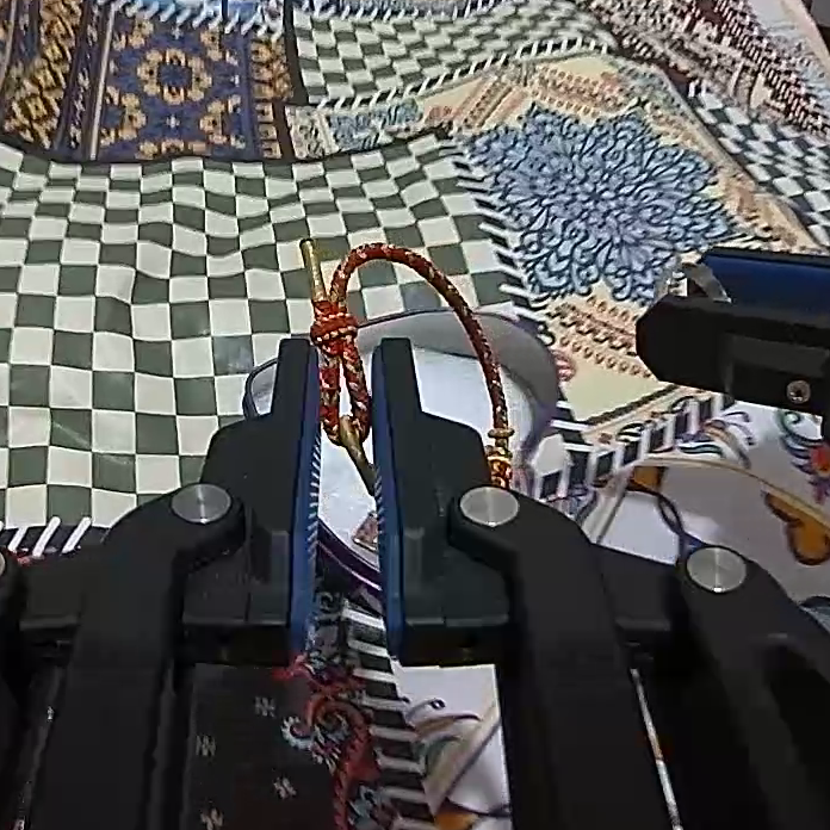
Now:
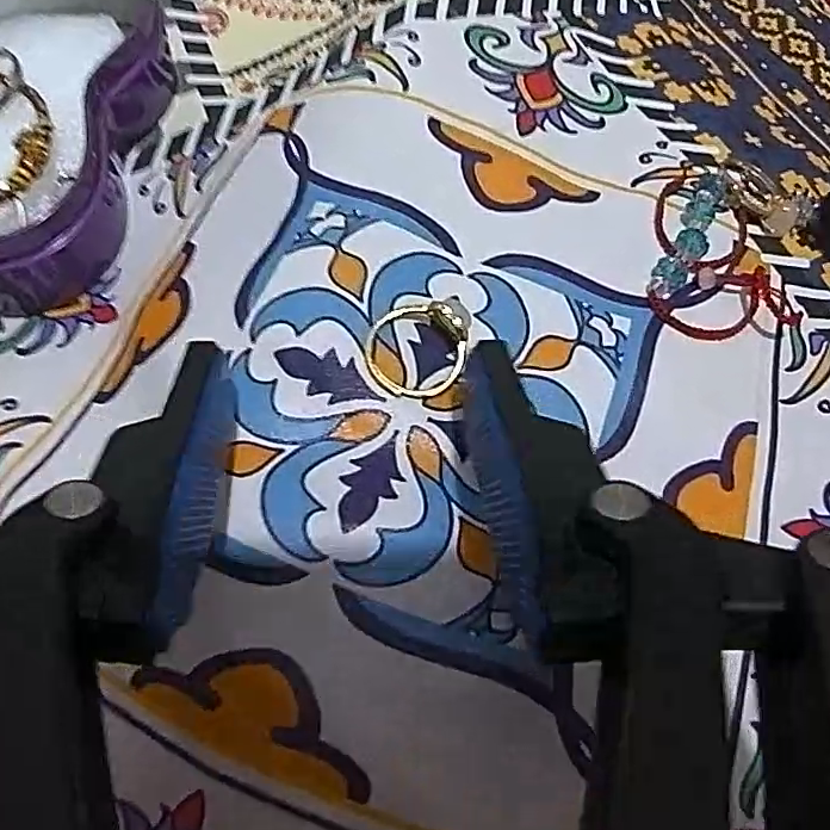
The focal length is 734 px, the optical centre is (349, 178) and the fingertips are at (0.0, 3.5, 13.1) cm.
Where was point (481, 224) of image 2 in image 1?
[797, 575]
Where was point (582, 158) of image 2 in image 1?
out of view
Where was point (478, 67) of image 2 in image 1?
[788, 445]
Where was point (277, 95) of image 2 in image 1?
[634, 452]
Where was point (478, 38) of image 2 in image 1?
[785, 418]
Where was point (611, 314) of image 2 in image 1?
out of view
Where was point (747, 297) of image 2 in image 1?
out of view
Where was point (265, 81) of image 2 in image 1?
[619, 435]
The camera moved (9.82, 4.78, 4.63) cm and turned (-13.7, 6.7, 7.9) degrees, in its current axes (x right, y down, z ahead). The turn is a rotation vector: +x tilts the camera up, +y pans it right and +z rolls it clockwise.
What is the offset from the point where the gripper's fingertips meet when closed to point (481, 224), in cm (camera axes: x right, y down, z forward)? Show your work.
In image 1: (797, 575)
Lens distortion: too large to triangulate
Depth ≈ 15.9 cm
Right of the camera = (x - centre x) · depth / focal length = (481 - 349) · 15.9 / 734 = 2.9 cm
Down from the camera = (y - centre y) · depth / focal length = (224 - 178) · 15.9 / 734 = 1.0 cm
From the fingertips = (right, down, depth) - fingertips = (2.9, 1.0, 15.9) - (0.0, 3.5, 13.1) = (2.9, -2.5, 2.8) cm
Between the fingers? no
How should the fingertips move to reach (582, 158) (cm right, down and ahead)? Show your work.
In image 1: out of view, so can't triangulate
Depth ≈ 17.6 cm
Right of the camera ≈ 5.8 cm
Down from the camera ≈ -0.5 cm
From the fingertips = (right, down, depth) - fingertips = (5.8, -0.5, 17.6) - (0.0, 3.5, 13.1) = (5.8, -4.0, 4.5) cm
Between the fingers? no
